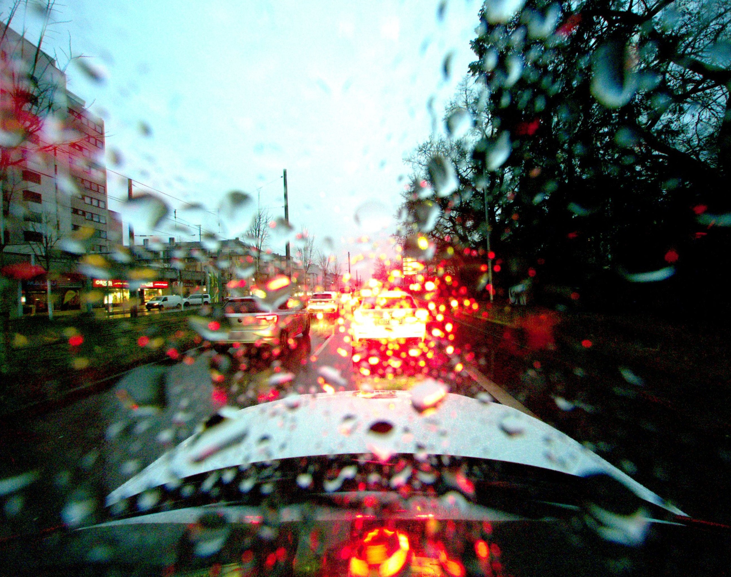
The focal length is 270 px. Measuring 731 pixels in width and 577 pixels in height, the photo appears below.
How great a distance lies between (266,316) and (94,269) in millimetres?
44904

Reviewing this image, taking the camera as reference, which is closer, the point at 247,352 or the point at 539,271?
the point at 247,352

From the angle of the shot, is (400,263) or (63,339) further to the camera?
(400,263)

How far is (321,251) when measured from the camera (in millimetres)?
34665

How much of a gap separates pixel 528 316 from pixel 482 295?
7.89 m

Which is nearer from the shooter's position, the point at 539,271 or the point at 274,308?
the point at 274,308

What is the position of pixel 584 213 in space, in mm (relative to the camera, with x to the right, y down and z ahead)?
(5262, -1797, 6741)

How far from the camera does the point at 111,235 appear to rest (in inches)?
2379

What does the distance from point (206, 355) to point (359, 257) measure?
161 inches

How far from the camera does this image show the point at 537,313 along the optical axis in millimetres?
7721

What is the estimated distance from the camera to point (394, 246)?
3580 cm

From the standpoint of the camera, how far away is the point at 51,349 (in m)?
7.43

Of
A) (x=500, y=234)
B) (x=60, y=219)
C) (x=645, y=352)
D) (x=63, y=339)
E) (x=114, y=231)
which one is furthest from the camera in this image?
(x=114, y=231)

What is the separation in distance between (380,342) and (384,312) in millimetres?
677

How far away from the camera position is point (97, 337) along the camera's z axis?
9007 mm

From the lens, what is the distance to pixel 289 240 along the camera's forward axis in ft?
63.8

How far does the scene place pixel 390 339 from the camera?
20.3 feet

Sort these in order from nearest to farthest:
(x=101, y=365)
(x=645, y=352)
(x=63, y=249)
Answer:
(x=645, y=352) < (x=101, y=365) < (x=63, y=249)

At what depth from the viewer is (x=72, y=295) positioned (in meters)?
33.4

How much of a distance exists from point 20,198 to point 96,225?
63400 mm

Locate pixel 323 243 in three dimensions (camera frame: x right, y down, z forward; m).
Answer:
(-5.87, -5.39, 34.14)

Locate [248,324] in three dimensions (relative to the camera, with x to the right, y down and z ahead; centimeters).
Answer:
(-279, 86, 625)

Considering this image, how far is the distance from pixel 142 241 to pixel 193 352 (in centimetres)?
3384
